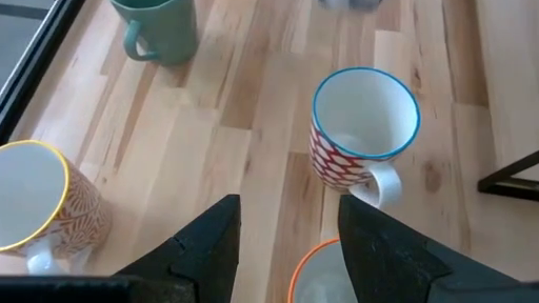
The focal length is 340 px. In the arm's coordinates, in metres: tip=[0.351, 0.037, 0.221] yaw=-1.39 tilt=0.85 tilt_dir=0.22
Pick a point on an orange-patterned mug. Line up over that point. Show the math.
Orange-patterned mug: at (13, 206)
Going straight down, the gripper lands at: (287, 292)
Gap right in the image ≈ -0.212 m
Gap up in the image ≈ 0.052 m
Image right, in the arm's axes = (cos(yaw), sin(yaw)) = (cos(-1.39), sin(-1.39)) = (0.180, -0.984)
Image up, in the arm's axes = (-sin(yaw), cos(yaw)) = (0.984, 0.180)
Move = gap right * image right + gap up * image up = -0.212 * (0.180, -0.984) + 0.052 * (0.984, 0.180) = (0.013, 0.218) m
Target = tip + move = (0.351, 0.037) + (0.013, 0.218) = (0.364, 0.255) m
Length of the move = sqrt(0.013^2 + 0.218^2) = 0.218 m
Lined up to begin with (within 0.02 m)? 0.218 >= 0.02, so no
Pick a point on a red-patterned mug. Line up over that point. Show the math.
Red-patterned mug: at (361, 132)
Going straight down, the gripper lands at: (287, 292)
Gap right in the image ≈ 0.072 m
Gap up in the image ≈ 0.135 m
Image right, in the arm's axes = (cos(yaw), sin(yaw)) = (cos(-1.39), sin(-1.39)) = (0.180, -0.984)
Image up, in the arm's axes = (-sin(yaw), cos(yaw)) = (0.984, 0.180)
Move = gap right * image right + gap up * image up = 0.072 * (0.180, -0.984) + 0.135 * (0.984, 0.180) = (0.146, -0.047) m
Target = tip + move = (0.351, 0.037) + (0.146, -0.047) = (0.497, -0.010) m
Length of the move = sqrt(0.146^2 + (-0.047)^2) = 0.153 m
Lined up to begin with (within 0.02 m)? 0.153 >= 0.02, so no
